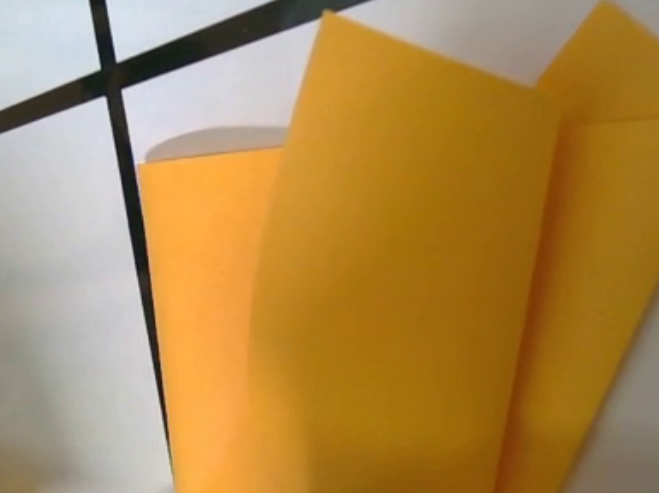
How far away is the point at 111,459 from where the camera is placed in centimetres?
12.1

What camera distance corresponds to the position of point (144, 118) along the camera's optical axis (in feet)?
0.337

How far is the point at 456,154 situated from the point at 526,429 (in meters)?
0.031

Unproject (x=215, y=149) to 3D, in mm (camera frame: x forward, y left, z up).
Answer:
(95, 16, 13)

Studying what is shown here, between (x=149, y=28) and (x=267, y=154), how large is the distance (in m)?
0.029

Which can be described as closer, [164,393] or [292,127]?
[292,127]

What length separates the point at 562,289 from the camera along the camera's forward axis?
69 millimetres

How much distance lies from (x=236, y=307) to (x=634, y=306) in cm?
5.2

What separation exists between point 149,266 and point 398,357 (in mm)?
46

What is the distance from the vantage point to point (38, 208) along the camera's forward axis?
122mm

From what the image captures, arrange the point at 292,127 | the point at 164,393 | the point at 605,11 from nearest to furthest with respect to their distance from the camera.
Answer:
the point at 605,11
the point at 292,127
the point at 164,393

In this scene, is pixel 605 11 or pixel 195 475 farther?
pixel 195 475

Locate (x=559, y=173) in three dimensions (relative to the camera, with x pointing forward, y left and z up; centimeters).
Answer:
(6.8, -2.3, 0.7)

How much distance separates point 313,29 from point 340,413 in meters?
0.047

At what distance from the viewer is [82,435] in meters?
0.125

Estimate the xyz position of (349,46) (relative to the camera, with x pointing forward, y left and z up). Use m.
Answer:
(0.079, -0.002, 0.023)

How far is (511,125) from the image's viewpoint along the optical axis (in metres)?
0.069

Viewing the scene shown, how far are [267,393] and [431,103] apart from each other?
44 millimetres

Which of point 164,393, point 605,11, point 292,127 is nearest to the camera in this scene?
point 605,11

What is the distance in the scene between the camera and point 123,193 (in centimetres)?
10.8

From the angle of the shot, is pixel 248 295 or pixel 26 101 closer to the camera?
pixel 248 295

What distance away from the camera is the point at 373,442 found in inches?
3.23

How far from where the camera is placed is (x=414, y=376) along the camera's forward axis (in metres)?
0.078
